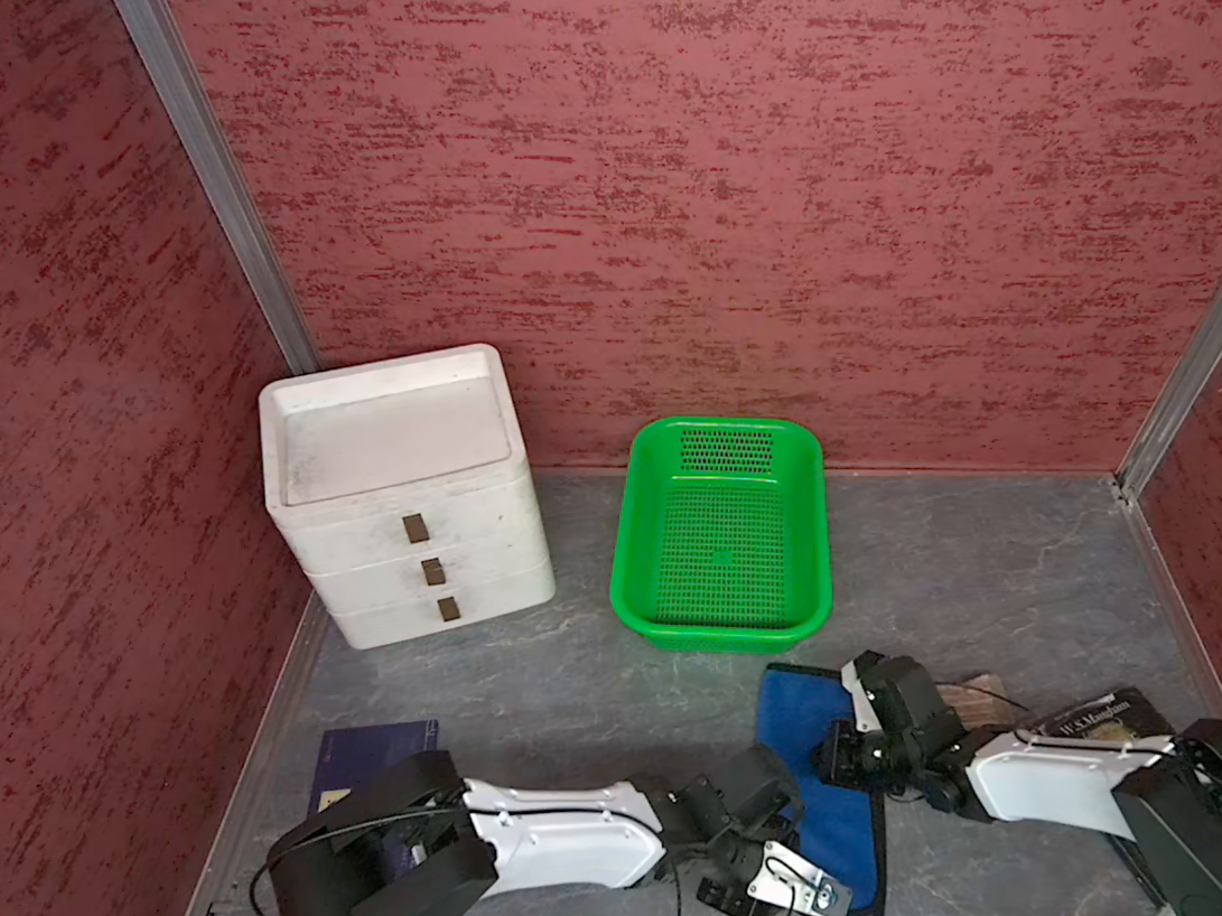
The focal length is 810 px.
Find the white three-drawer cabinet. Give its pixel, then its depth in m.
(403, 485), 0.880 m
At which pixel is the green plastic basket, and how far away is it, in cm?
(723, 529), 115.2 cm
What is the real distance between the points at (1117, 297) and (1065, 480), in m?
0.295
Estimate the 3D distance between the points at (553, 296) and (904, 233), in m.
0.438
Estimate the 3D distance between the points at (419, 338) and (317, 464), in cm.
26.2
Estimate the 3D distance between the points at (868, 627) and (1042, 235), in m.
0.521
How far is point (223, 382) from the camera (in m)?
0.935
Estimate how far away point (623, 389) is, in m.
1.150
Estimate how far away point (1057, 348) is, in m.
1.098
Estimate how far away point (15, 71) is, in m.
0.648
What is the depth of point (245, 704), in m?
0.986
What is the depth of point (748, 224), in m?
0.954
